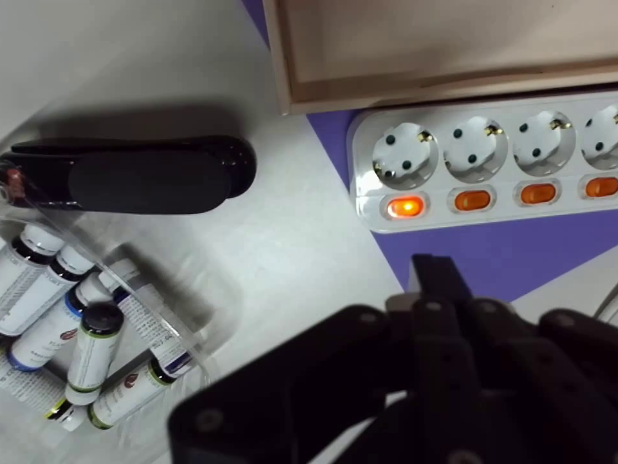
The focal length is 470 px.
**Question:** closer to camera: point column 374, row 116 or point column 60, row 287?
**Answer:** Point column 374, row 116

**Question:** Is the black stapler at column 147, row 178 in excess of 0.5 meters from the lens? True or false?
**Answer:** False

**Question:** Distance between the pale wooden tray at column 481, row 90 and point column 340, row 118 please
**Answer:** ~0.087 meters

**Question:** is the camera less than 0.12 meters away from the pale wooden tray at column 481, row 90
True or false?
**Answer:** False

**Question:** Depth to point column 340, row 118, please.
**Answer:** ~0.299 meters

